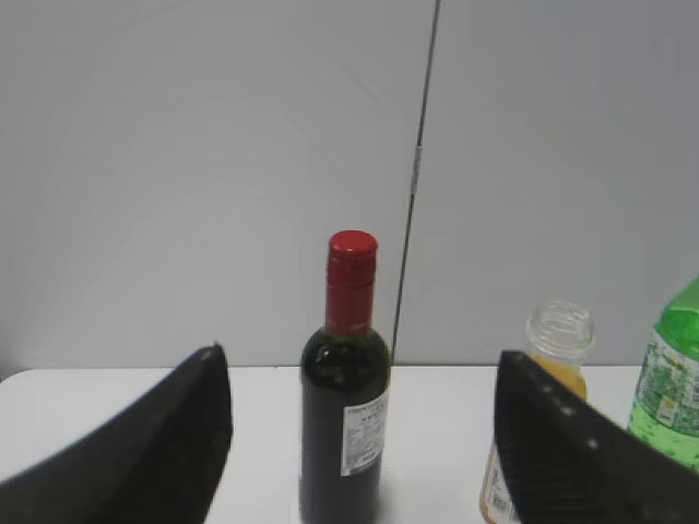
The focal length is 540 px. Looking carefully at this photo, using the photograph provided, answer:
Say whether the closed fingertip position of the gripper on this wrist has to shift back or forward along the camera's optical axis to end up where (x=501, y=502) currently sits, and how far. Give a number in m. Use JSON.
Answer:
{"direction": "forward", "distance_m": 0.266}

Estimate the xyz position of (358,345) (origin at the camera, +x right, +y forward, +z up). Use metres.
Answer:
(0.005, 0.320, -0.061)

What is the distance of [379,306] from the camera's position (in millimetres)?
532

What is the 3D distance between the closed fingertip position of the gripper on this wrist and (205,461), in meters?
0.035

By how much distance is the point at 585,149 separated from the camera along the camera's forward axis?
0.457 meters

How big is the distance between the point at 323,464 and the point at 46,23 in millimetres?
370

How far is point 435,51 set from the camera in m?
0.414

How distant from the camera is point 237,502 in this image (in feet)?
1.378

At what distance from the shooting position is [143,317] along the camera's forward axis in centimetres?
52.8

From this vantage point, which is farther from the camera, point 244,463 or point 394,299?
point 394,299

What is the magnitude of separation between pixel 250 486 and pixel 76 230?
10.49 inches

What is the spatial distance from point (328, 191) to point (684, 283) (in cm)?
36.2

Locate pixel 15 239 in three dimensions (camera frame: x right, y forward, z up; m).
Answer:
(-0.296, 0.482, 0.004)

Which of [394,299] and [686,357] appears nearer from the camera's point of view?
[686,357]

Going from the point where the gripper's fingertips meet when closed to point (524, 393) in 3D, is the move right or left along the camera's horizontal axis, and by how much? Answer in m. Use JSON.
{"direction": "right", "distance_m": 0.030}

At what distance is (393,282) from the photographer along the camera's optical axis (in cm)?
51.8

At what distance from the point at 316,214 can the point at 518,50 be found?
0.211 m

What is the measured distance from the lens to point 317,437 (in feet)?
1.125

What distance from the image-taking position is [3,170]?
0.450m

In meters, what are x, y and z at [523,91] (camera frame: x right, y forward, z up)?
(0.139, 0.431, 0.122)

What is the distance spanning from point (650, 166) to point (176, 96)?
0.401 m

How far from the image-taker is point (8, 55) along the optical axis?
0.406m

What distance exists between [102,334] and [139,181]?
174 millimetres

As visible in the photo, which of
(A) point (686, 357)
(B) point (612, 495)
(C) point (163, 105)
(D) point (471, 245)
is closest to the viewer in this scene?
(B) point (612, 495)

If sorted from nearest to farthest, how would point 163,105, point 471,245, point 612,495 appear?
point 612,495, point 163,105, point 471,245

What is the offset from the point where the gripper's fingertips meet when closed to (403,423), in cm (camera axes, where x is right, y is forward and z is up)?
(4.7, 37.7, -13.0)
